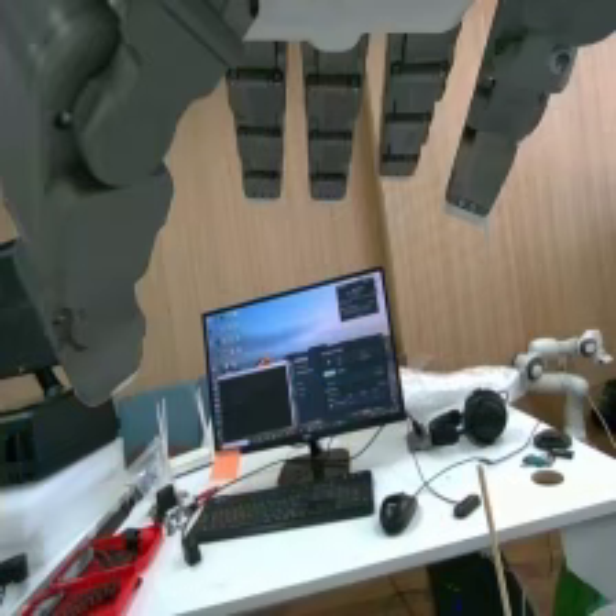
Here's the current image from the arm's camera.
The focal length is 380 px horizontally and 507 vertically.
Operator: Next: overall length of the monitor near (309, 364).
Robot: ~517 millimeters
Operator: Now find how far the keyboard near (347, 496) is from the monitor near (309, 364).
Robot: ~294 millimeters
Operator: What is the distance between the camera and the mouse near (397, 512)?
Robot: ~732 millimeters
